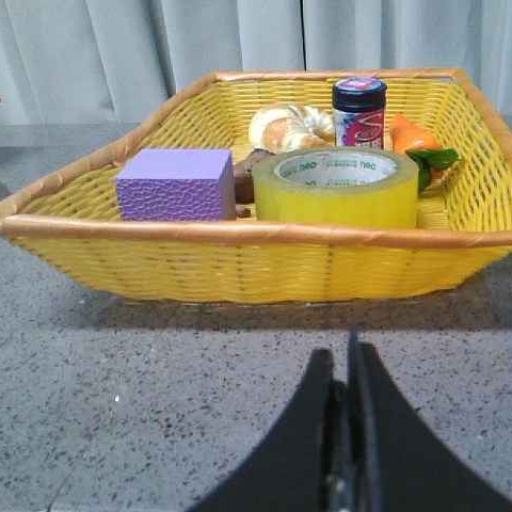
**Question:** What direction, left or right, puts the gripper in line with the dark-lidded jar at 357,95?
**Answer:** The dark-lidded jar at 357,95? right.

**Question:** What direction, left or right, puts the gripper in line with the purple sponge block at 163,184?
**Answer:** The purple sponge block at 163,184? left.

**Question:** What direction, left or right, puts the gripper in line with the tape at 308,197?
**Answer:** The tape at 308,197? left.

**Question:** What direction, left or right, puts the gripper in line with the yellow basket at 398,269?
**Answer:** The yellow basket at 398,269? right.

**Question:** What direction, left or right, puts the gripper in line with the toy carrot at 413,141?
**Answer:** The toy carrot at 413,141? right.

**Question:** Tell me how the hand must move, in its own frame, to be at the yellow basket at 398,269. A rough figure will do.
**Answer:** Shift 0.03 meters to the right, 0.04 meters down and 0.16 meters forward.

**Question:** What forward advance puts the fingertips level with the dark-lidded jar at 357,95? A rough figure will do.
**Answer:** About 0.37 meters, forward only.

